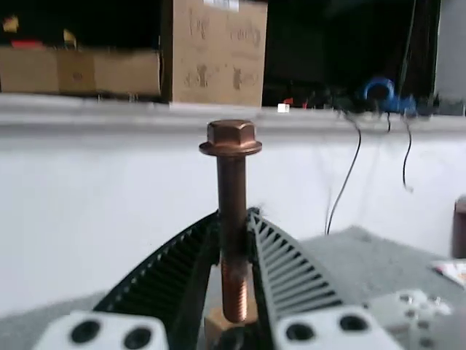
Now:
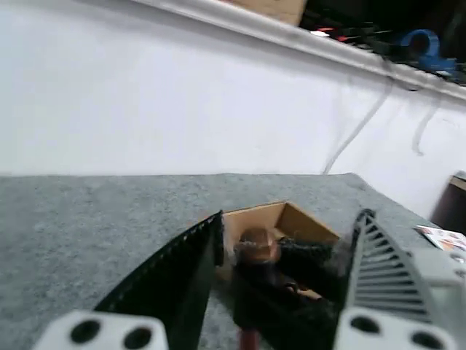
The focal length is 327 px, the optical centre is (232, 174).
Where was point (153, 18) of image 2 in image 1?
[132, 134]
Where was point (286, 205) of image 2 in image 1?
hidden
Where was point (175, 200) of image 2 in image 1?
hidden
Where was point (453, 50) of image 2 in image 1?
[411, 89]
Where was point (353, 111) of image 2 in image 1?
[335, 165]
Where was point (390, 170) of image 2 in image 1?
[391, 211]
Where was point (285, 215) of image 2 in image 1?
hidden
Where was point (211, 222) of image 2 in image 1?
on the gripper
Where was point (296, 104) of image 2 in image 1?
[280, 173]
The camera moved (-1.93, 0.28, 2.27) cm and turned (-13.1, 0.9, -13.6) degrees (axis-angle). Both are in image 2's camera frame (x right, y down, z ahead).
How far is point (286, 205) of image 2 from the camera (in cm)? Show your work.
Match in image 1: hidden, so can't triangulate
Estimated depth: about 45.1 cm
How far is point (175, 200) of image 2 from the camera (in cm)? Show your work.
Match in image 1: hidden, so can't triangulate
Estimated depth: about 45.9 cm
